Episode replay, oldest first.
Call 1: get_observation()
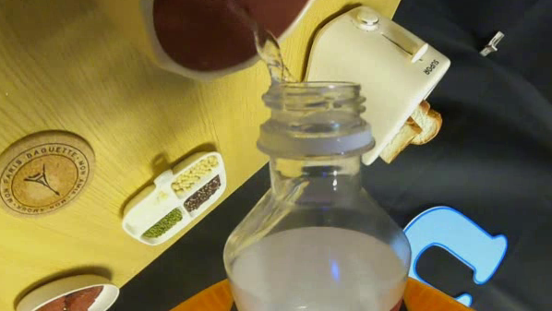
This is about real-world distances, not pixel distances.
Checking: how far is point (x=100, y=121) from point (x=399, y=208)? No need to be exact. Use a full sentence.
The real-world distance between point (x=100, y=121) and point (x=399, y=208) is approximately 64cm.
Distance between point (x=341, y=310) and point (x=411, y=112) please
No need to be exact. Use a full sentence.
The distance of point (x=341, y=310) from point (x=411, y=112) is about 31cm.
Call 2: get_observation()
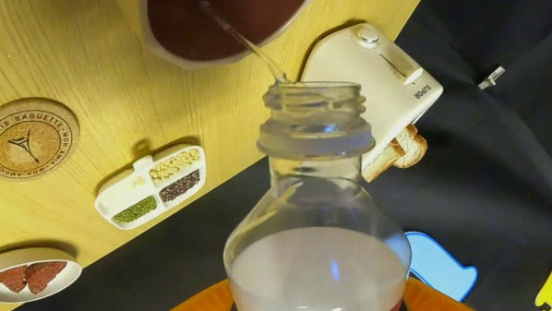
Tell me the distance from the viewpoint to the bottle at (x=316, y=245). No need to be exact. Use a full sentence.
The z-distance from the camera to the bottle at (x=316, y=245) is 8cm.
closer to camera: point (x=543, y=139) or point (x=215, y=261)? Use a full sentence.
Looking at point (x=543, y=139) and point (x=215, y=261), what sits nearer the lens is point (x=215, y=261).
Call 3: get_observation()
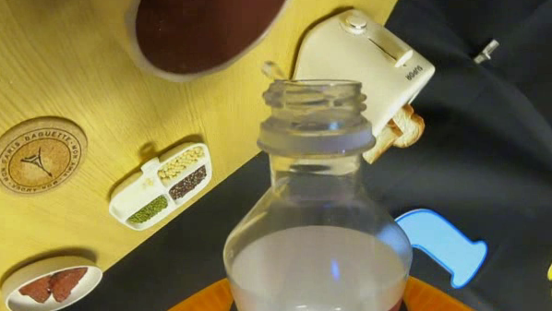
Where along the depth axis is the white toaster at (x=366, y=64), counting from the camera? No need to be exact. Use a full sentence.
Relative to the camera, the white toaster at (x=366, y=64) sits at a depth of 33cm.
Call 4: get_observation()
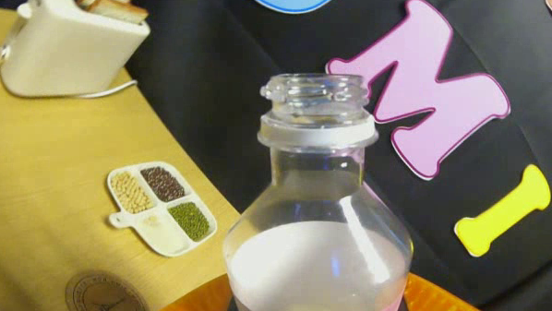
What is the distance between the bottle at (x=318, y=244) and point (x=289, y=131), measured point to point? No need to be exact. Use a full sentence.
As the crow flies, the bottle at (x=318, y=244) to point (x=289, y=131) is 4cm.
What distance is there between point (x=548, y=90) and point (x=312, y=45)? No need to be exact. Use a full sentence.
In the real scene, point (x=548, y=90) and point (x=312, y=45) are separated by 59cm, point to point.
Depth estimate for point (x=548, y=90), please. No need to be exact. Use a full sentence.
Point (x=548, y=90) sits 49cm from the camera.
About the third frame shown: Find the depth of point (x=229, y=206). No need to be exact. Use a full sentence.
The camera sees point (x=229, y=206) at a depth of 66cm.
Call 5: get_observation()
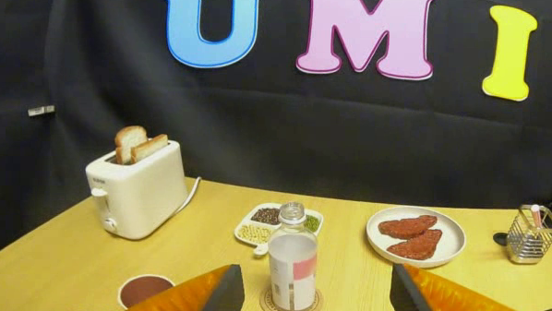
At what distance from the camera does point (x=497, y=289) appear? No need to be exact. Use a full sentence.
The estimated depth of point (x=497, y=289) from the camera is 36cm.
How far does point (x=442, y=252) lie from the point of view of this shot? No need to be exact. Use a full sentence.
The distance from the camera to point (x=442, y=252) is 48cm.
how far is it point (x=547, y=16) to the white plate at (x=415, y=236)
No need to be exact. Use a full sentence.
Between point (x=547, y=16) and the white plate at (x=415, y=236), the distance is 82cm.
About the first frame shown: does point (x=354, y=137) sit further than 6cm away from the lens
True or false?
true
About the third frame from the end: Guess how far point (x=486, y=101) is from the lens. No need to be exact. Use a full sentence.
Point (x=486, y=101) appears at a camera distance of 83cm.
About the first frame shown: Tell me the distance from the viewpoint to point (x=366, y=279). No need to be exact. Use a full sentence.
The range from the camera to point (x=366, y=279) is 8cm.
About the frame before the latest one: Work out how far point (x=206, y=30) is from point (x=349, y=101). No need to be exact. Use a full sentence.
As the crow flies, point (x=206, y=30) to point (x=349, y=101) is 64cm.
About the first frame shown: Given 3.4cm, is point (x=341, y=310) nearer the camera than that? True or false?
false
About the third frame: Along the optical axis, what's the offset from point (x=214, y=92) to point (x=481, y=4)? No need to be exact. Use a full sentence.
Taking point (x=214, y=92) as the reference, point (x=481, y=4) is farther away by 36cm.
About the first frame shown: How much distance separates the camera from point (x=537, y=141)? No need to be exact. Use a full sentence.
The depth of point (x=537, y=141) is 73cm.
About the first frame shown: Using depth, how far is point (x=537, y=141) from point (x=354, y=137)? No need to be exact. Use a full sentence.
Taking depth into account, point (x=537, y=141) and point (x=354, y=137) are 106cm apart.
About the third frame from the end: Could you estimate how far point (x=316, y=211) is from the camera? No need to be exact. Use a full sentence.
Point (x=316, y=211) sits 9cm from the camera.
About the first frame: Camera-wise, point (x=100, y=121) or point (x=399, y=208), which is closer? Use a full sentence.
Of point (x=100, y=121) and point (x=399, y=208), the lower depth value goes to point (x=100, y=121).
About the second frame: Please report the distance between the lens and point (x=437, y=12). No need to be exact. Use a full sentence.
From the lens, point (x=437, y=12) is about 84cm away.
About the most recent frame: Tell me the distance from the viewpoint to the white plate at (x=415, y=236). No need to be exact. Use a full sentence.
The white plate at (x=415, y=236) has a depth from the camera of 54cm.
